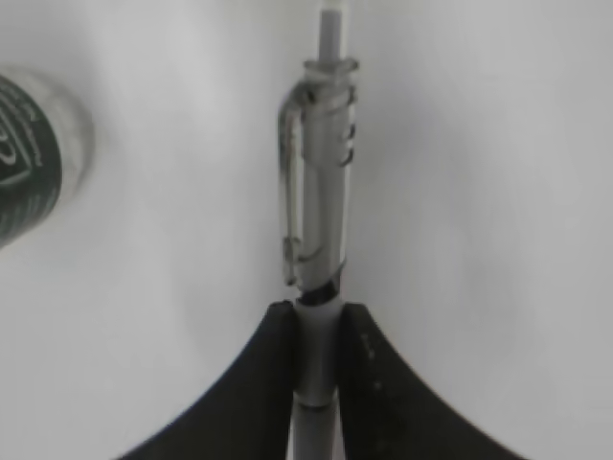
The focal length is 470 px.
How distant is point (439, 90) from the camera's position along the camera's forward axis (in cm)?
17.4

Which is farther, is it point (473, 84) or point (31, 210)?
point (473, 84)

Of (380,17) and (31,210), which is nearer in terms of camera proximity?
(31,210)

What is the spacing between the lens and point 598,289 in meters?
0.205

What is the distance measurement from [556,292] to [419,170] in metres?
0.084

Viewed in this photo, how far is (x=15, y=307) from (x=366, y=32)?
17.6 cm

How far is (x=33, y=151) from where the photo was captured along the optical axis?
0.132 meters

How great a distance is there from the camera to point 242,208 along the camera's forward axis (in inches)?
7.31

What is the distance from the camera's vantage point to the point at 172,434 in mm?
66

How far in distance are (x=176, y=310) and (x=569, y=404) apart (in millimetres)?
187

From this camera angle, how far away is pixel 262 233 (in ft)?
0.622

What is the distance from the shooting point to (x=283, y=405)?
0.090 metres

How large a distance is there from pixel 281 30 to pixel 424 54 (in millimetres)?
52

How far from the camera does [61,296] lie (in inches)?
7.66

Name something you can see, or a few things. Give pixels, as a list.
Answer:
- pen (322, 191)

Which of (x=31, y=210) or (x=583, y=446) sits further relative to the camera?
(x=583, y=446)

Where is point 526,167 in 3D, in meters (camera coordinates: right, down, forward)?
(0.086, -0.018, 0.185)

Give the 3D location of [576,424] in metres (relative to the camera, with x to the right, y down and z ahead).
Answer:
(0.130, 0.101, 0.228)
